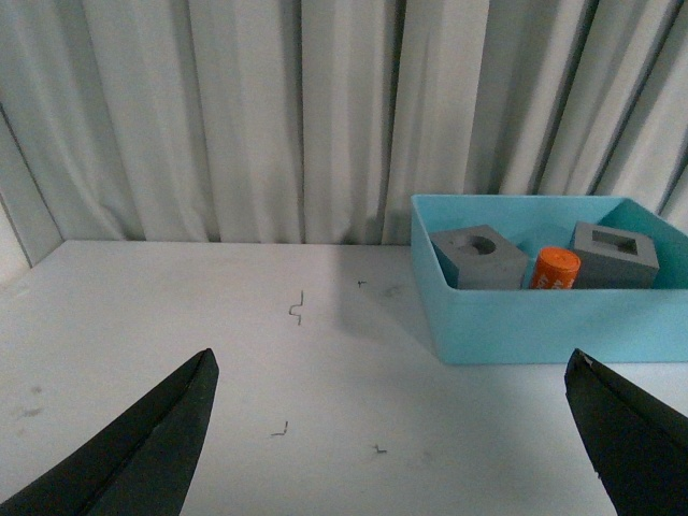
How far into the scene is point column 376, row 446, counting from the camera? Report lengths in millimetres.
Close to 378 millimetres.
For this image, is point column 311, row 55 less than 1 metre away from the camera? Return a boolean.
True
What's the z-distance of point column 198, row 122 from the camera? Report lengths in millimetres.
The depth is 585 millimetres.
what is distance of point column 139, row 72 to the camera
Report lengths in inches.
Point column 139, row 72 sits about 20.9 inches away.
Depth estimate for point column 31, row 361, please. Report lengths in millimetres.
About 462 millimetres from the camera.
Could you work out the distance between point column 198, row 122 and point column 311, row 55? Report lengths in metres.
roughly 0.182 metres
